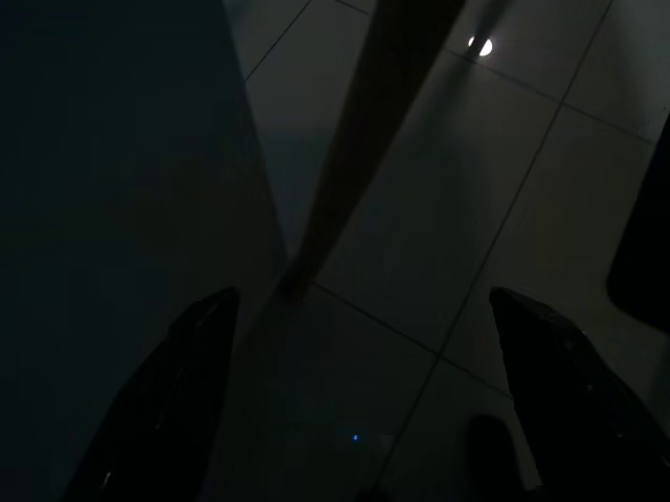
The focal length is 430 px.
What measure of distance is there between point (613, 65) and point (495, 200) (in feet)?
1.413

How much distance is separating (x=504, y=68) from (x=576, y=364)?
0.983 m

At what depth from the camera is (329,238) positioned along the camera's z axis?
508mm

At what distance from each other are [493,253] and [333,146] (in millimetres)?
511

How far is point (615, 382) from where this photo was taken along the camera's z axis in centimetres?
7.3

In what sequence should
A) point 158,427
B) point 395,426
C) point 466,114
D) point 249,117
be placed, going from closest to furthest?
point 158,427 → point 249,117 → point 395,426 → point 466,114

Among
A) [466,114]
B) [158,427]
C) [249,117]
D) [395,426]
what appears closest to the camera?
[158,427]

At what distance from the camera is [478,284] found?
760mm

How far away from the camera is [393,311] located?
29.07 inches

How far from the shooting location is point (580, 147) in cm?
86.1

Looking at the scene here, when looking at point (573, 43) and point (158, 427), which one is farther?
point (573, 43)

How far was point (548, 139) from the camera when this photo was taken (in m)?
0.866

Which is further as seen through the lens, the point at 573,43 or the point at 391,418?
the point at 573,43

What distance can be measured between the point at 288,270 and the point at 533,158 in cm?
54.4

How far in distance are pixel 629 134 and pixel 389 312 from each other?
628 mm

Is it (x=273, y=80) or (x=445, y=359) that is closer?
(x=445, y=359)

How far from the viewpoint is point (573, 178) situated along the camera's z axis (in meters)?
0.841

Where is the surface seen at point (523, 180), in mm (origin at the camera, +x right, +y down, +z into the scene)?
(362, -139, 839)

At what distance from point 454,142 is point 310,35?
0.402 metres

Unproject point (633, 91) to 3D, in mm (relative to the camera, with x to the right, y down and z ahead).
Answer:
(621, -338, 899)

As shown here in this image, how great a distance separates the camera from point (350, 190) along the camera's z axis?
40.3cm

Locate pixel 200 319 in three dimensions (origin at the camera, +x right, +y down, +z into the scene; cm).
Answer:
(-2.9, 1.4, 8.8)

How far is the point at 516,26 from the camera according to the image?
943 millimetres
